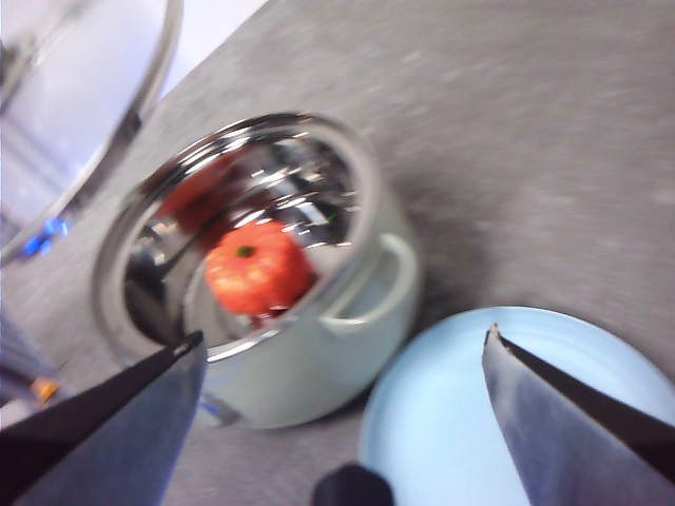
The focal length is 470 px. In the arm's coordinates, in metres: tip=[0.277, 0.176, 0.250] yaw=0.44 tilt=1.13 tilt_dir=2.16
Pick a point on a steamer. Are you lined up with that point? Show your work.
Steamer: at (305, 359)
Spot straight below the gripper: below the picture
Error right in the picture ≈ -0.072 m
Error up in the picture ≈ 0.082 m
Picture right, in the arm's axes = (cos(yaw), sin(yaw)) = (cos(0.44), sin(0.44)) = (0.905, 0.426)
Picture up, in the arm's axes = (-sin(yaw), cos(yaw)) = (-0.426, 0.905)
Move = error right · picture right + error up · picture up = -0.072 · (0.905, 0.426) + 0.082 · (-0.426, 0.905) = (-0.100, 0.044) m
Goal = tip + move = (0.277, 0.176) + (-0.100, 0.044) = (0.177, 0.220) m
Distance to move = √((-0.100)² + 0.044²) = 0.109 m
Lined up (within 0.02 m)? 0.109 ≥ 0.02, so no
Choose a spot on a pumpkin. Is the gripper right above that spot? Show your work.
Pumpkin: at (256, 267)
Spot straight below the gripper: below the picture
Error right in the picture ≈ -0.111 m
Error up in the picture ≈ 0.161 m
Picture right, in the arm's axes = (cos(yaw), sin(yaw)) = (cos(0.44), sin(0.44)) = (0.905, 0.426)
Picture up, in the arm's axes = (-sin(yaw), cos(yaw)) = (-0.426, 0.905)
Move = error right · picture right + error up · picture up = -0.111 · (0.905, 0.426) + 0.161 · (-0.426, 0.905) = (-0.169, 0.098) m
Goal = tip + move = (0.277, 0.176) + (-0.169, 0.098) = (0.108, 0.274) m
Distance to move = √((-0.169)² + 0.098²) = 0.195 m
Lined up (within 0.02 m)? 0.195 ≥ 0.02, so no
